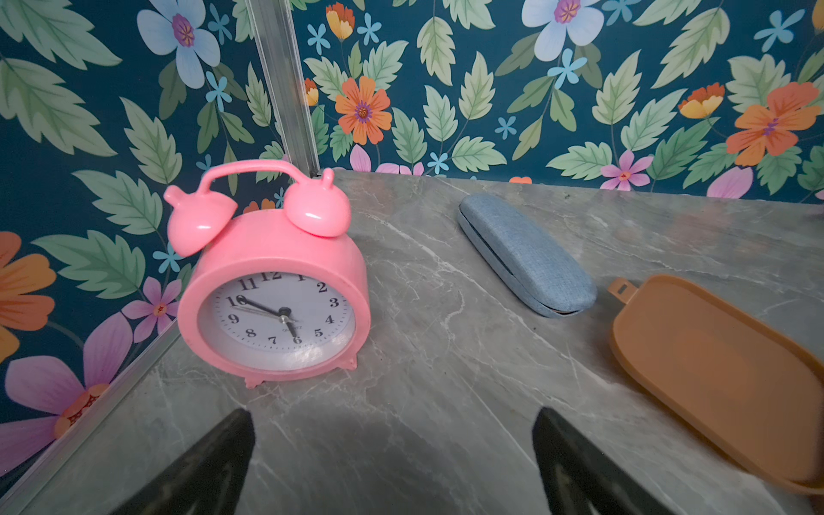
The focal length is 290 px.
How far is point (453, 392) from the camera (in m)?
0.193
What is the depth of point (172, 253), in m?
0.293
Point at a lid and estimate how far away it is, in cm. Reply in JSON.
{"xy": [539, 269], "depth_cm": 23.7}
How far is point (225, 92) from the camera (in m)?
0.335
